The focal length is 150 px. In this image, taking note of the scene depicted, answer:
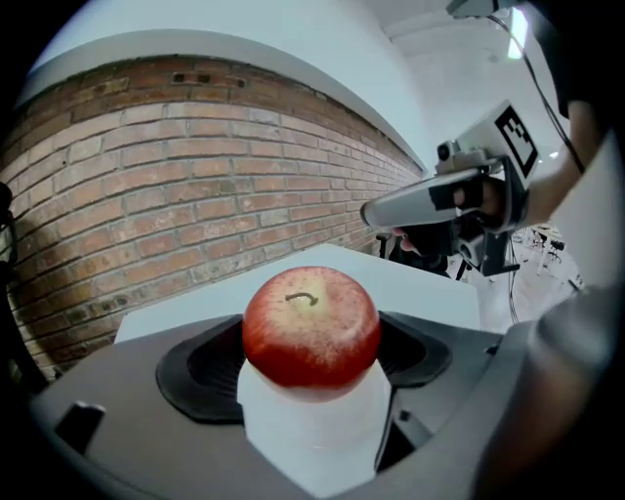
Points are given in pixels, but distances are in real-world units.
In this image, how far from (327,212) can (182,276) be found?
1.983 ft

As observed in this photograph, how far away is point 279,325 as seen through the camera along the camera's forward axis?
0.055m

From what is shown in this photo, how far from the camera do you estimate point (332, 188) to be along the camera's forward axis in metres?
0.657

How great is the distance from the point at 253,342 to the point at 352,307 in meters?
0.046

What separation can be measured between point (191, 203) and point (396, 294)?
57.2 cm

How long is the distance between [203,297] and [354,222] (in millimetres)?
799

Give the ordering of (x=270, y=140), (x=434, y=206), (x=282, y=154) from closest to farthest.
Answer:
(x=434, y=206), (x=270, y=140), (x=282, y=154)

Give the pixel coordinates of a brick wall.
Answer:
[146, 215]

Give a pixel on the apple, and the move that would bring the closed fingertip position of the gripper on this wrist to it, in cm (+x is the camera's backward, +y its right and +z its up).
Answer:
[311,328], offset (5.6, -0.8, 2.1)

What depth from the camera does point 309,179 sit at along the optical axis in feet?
1.825

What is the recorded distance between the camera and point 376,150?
2.862ft

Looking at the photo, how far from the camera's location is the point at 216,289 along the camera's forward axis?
370 mm

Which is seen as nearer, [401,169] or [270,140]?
[270,140]

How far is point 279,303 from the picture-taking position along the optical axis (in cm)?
6.3

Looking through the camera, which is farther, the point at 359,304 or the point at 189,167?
the point at 189,167

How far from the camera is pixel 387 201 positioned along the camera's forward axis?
10.2 centimetres

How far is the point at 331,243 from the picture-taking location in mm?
735

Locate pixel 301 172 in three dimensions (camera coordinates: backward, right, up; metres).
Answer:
(-0.525, -0.042, 0.288)

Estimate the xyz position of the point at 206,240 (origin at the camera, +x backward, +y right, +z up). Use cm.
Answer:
(-36.3, -29.7, 2.0)
